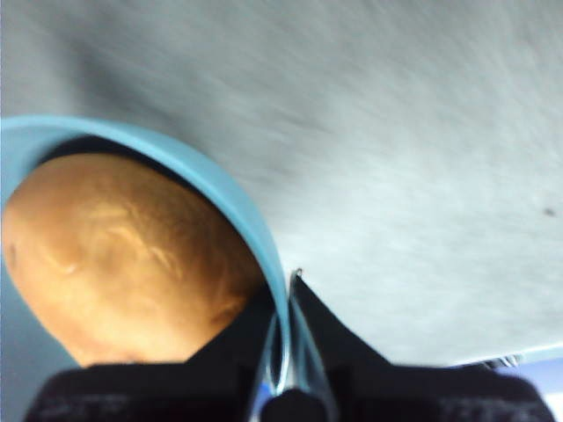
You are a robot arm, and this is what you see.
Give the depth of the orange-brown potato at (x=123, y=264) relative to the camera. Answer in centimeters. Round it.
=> Approximately 10 cm
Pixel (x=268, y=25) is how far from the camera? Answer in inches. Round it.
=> Approximately 6 in
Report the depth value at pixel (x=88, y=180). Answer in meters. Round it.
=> Approximately 0.11 m
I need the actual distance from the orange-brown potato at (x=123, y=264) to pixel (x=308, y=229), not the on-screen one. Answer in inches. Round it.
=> Approximately 4 in
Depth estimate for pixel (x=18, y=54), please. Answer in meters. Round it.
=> Approximately 0.18 m
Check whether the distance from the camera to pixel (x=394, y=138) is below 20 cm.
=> Yes
